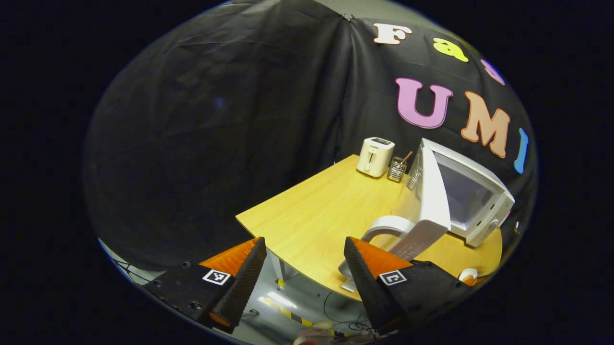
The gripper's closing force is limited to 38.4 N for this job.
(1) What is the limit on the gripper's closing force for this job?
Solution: The closing force is limited to 38.4 N.
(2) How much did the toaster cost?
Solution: Can't tell from the photo.
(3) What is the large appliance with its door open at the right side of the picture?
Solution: A microwave oven.
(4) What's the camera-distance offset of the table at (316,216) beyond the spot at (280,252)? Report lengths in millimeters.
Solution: 114 mm
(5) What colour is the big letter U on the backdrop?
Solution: The letter U is pinkish purple.
